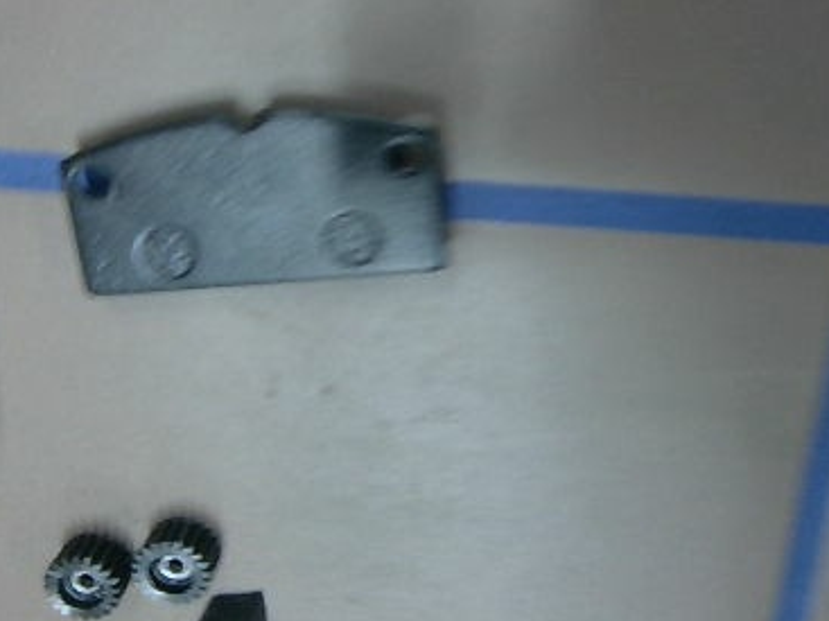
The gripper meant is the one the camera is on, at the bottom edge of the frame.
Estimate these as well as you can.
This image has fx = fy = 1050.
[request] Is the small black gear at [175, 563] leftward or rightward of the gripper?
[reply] left
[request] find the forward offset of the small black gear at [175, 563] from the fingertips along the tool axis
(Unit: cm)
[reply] approximately 12.7 centimetres
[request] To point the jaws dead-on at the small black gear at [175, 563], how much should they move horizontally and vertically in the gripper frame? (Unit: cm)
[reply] left 10.5 centimetres, down 4.9 centimetres
